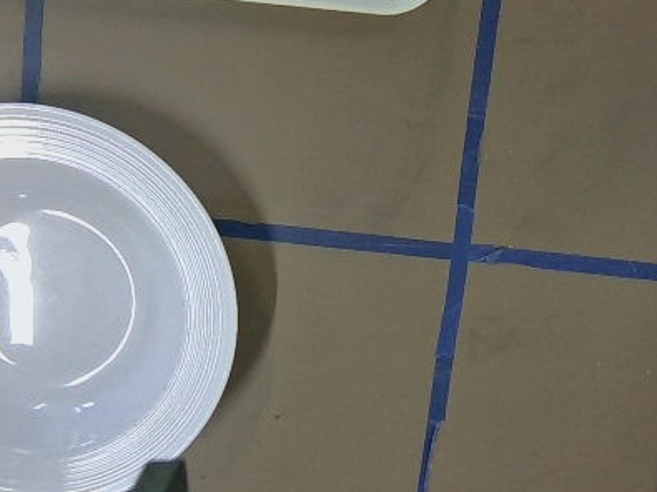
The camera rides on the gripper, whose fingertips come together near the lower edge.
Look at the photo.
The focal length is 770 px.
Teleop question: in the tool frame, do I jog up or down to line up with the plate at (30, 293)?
Down
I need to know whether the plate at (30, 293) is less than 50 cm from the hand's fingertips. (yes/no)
Yes
